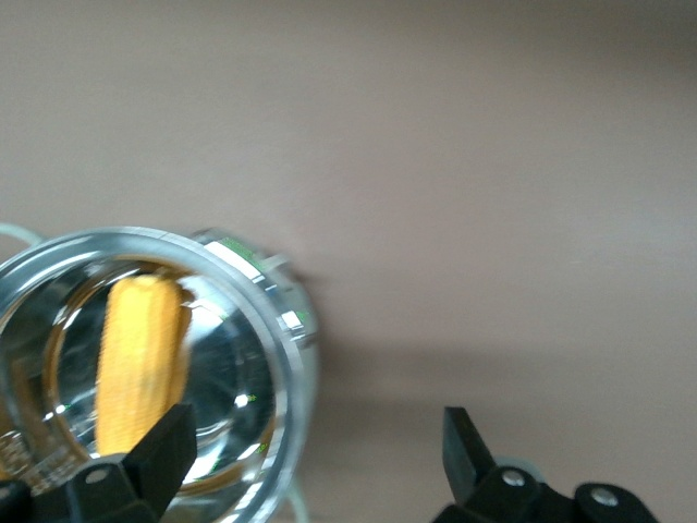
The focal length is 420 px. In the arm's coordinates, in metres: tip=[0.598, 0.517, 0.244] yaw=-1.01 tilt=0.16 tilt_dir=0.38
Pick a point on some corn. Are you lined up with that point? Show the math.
Corn: pixel (144, 367)
Spot straight below the gripper: (330, 334)
Gap right in the picture ~ -0.135 m
Gap up in the picture ~ -0.010 m
Picture right, in the arm's axes = (cos(yaw), sin(yaw)) = (cos(-1.01), sin(-1.01)) = (0.532, -0.847)
Picture up, in the arm's axes = (-sin(yaw), cos(yaw)) = (0.847, 0.532)
Move = gap right * picture right + gap up * picture up = -0.135 * (0.532, -0.847) + (-0.010) * (0.847, 0.532) = (-0.080, 0.109) m
Target = tip + move = (0.598, 0.517) + (-0.080, 0.109) = (0.518, 0.626) m
Length of the move = sqrt((-0.080)**2 + 0.109**2) = 0.135 m
Lined up (within 0.02 m)? 0.135 >= 0.02, so no
